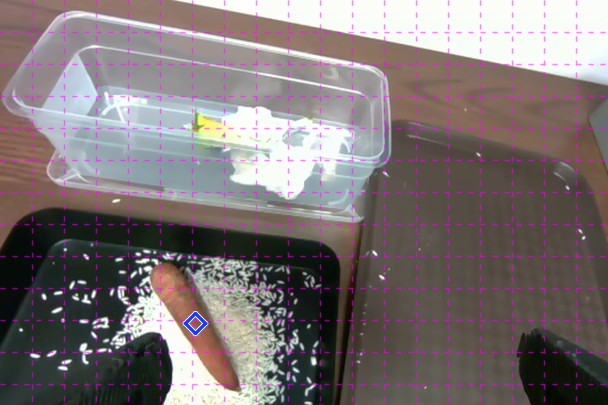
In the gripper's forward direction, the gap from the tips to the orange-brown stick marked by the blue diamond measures 0.169 m.
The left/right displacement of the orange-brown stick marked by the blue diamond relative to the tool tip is 0.118 m left.
